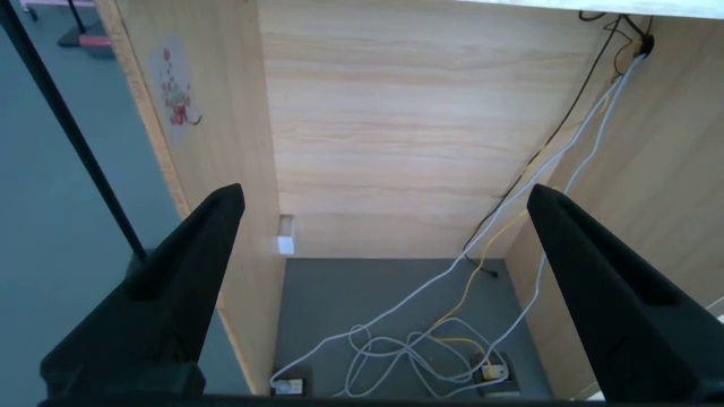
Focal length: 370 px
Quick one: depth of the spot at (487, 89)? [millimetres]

I'd say 820 mm.

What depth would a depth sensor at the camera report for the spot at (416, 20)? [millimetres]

The depth is 707 mm.

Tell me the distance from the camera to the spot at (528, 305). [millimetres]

Depth: 1125 mm.

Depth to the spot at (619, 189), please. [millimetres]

That's 806 mm.

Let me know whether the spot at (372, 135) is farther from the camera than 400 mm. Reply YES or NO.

YES

